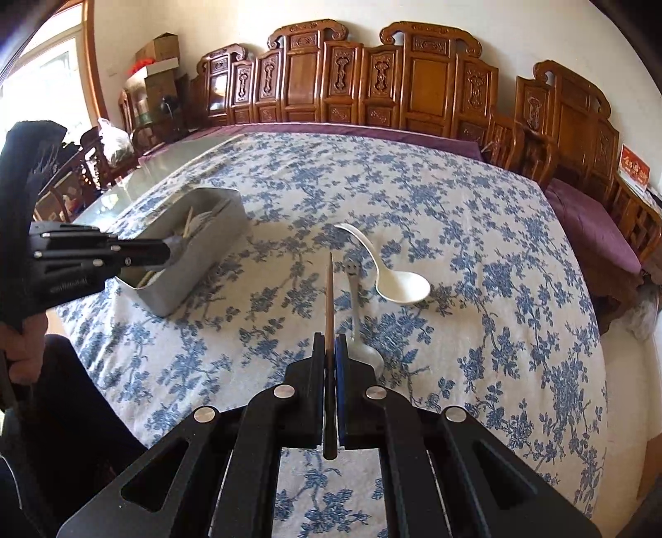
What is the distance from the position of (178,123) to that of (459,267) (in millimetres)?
2108

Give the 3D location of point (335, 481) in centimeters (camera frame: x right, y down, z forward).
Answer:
(0.4, 15.7, 15.2)

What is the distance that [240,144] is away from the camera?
69.0cm

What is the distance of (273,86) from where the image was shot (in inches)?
47.78

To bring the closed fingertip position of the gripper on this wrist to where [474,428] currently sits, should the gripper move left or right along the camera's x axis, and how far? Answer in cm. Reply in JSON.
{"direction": "right", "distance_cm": 4.2}

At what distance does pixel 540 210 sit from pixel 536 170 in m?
0.397

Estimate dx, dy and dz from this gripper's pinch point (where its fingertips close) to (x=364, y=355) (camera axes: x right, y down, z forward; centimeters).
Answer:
(3.0, 3.3, 9.5)

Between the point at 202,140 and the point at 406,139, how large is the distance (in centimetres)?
87.6

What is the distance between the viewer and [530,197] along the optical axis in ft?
1.434

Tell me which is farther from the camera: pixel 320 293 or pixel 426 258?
pixel 426 258

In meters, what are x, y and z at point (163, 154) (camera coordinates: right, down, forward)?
(-0.693, -0.520, 0.800)

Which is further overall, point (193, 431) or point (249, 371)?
point (249, 371)

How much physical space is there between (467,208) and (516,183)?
0.899 ft

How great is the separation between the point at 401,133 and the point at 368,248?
1.005 m

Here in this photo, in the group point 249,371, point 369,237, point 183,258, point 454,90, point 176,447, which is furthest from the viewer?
point 454,90

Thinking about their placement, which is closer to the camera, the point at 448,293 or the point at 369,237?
the point at 448,293

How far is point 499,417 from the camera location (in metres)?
0.170

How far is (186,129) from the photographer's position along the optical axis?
59.73 inches

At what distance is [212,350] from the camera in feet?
0.772

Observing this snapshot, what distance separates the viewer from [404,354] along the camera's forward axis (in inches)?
8.88

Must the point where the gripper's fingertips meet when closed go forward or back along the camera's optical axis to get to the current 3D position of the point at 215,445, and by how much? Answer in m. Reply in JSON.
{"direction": "back", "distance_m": 0.072}

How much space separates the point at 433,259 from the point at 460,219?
12.2 cm

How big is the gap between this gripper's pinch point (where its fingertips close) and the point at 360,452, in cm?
11.1

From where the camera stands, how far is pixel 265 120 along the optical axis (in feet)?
4.462

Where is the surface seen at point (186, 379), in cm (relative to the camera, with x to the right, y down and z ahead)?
(-14.3, 10.0, 21.2)

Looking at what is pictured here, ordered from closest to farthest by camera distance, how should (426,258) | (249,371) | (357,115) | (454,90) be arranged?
(249,371) → (426,258) → (454,90) → (357,115)

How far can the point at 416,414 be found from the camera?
6.6cm
